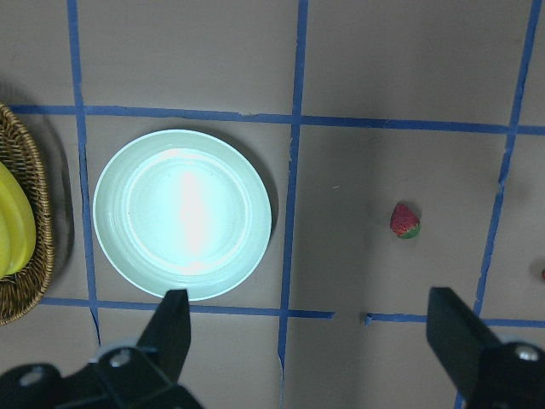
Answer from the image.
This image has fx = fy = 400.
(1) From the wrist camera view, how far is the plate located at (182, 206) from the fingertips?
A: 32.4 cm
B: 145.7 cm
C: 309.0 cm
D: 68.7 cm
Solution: A
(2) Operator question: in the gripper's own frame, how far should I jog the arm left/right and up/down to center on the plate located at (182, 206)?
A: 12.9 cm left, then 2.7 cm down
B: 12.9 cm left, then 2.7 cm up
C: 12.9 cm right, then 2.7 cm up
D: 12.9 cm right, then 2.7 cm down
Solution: A
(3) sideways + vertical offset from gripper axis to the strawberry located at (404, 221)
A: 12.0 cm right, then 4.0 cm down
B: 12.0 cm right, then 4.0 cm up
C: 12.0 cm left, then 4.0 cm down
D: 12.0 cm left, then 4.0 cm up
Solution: A
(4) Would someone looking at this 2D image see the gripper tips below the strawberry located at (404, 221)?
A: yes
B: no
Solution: A
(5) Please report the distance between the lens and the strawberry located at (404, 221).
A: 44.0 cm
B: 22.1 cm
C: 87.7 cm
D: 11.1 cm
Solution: A
